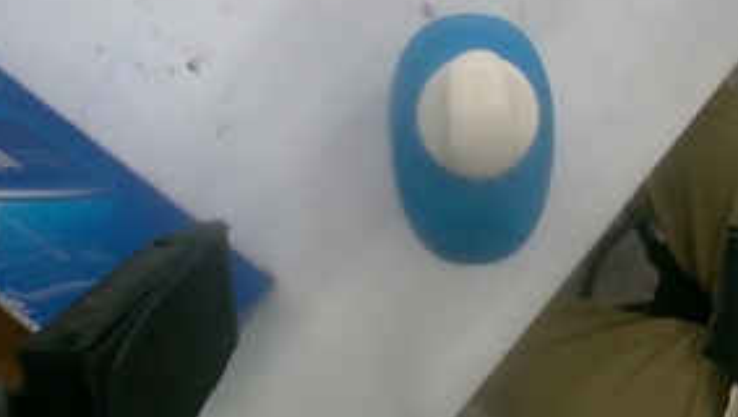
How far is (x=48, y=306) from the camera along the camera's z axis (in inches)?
7.99

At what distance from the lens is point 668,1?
0.314 meters

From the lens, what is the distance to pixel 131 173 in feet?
1.165

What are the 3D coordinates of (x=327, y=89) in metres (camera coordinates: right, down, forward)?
(-0.024, -0.071, 0.341)

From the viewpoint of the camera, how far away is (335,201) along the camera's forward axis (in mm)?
347

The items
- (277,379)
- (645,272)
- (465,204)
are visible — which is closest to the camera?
(465,204)

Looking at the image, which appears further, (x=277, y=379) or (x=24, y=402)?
(x=277, y=379)

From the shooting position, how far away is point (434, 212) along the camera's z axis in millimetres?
176

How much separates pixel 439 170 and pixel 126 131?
263 millimetres

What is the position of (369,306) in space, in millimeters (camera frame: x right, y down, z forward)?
(1, 60, 352)

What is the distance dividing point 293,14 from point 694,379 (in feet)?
1.430

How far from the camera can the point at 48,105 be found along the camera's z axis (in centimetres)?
35.9

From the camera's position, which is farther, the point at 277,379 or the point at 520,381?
the point at 520,381

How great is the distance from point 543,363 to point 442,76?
39.3 cm

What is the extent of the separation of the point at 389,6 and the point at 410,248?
0.474 ft

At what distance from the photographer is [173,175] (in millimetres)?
357

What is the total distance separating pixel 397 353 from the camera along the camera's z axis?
1.157 feet

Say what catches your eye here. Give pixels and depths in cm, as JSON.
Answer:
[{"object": "bottle", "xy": [468, 215], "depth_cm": 17.2}]
